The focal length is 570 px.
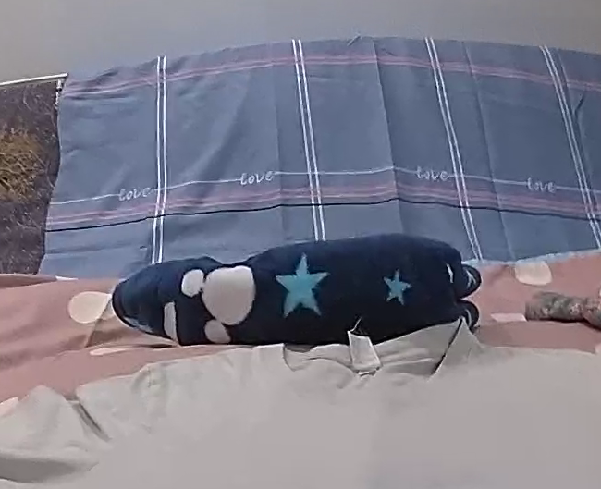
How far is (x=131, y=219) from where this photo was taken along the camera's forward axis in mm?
1090

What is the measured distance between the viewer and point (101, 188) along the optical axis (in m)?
1.133

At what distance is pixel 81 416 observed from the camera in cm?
40.4

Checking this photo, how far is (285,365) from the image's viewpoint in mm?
478

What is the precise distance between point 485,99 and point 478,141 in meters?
0.119

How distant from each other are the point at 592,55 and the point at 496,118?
40.0cm

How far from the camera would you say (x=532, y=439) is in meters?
0.354

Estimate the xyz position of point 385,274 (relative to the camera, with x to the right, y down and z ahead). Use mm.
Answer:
(75, 24, 504)

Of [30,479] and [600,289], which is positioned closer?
[30,479]

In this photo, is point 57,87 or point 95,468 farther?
point 57,87

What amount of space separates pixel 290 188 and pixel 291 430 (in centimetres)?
77.8

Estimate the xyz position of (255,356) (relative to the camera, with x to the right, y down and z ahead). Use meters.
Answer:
(-0.039, 0.099, 0.498)

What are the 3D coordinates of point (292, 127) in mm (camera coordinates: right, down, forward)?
(-11, -244, 1170)

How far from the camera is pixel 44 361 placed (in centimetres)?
57.6

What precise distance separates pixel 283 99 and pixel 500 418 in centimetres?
93.3

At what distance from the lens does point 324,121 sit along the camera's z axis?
1.174 metres

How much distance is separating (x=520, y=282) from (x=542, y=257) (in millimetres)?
158

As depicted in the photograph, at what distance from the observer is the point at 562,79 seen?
1.250 meters

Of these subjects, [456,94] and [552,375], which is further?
[456,94]

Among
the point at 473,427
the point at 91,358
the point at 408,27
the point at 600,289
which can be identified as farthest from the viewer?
the point at 408,27

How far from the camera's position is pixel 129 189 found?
112.9 centimetres

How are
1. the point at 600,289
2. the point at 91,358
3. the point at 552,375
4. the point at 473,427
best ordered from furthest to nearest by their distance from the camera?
the point at 600,289
the point at 91,358
the point at 552,375
the point at 473,427

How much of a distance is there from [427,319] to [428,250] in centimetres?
6.2
